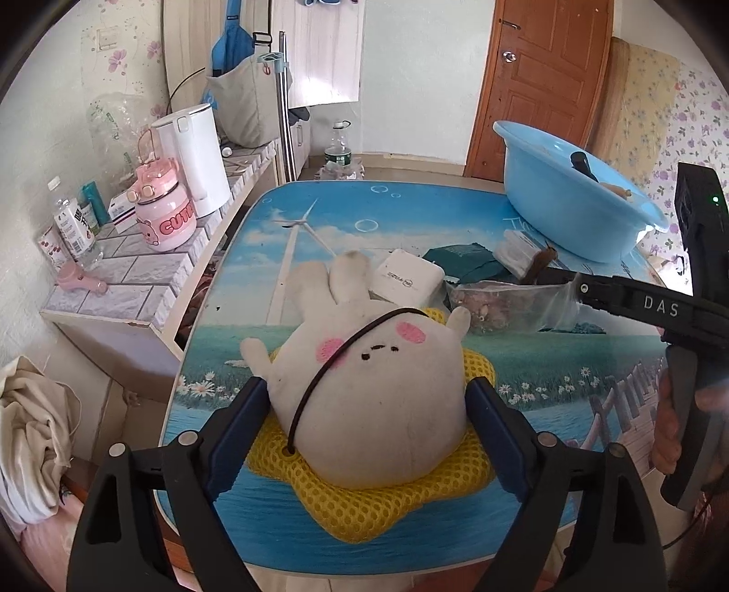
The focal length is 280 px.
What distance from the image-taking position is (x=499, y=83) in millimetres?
1110

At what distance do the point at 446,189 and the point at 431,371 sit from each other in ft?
0.940

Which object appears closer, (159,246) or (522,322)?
(522,322)

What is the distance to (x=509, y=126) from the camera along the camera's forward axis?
280 millimetres

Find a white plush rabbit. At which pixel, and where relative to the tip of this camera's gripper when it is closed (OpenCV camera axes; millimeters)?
[374,387], offset (3, -8, -43)

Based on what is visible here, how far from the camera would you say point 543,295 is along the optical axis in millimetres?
151

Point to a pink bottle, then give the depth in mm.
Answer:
[164, 219], 353 mm

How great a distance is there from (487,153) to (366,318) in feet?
6.127

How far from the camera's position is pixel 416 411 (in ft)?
0.281

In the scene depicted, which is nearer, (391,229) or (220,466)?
(220,466)

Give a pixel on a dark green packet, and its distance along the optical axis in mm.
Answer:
(460, 262), 206 mm

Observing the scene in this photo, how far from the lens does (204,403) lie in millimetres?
133

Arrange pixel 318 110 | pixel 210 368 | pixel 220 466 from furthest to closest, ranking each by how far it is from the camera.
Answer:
pixel 318 110 > pixel 210 368 > pixel 220 466

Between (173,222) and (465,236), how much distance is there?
1.430 feet

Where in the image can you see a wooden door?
(547, 78)

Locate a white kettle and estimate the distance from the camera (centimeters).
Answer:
(196,160), 35.0 centimeters

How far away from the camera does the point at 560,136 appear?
1.292m

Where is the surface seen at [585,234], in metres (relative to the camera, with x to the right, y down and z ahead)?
(0.221, -0.070, 0.211)

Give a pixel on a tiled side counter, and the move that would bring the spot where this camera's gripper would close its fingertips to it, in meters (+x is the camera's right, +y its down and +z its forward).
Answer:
[137, 273], offset (-0.401, -0.089, 0.237)

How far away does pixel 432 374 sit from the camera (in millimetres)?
93

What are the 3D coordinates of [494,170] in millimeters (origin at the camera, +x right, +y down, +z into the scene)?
(856, -898, 1582)

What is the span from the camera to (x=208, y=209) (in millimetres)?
465

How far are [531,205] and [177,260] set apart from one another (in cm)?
51.5
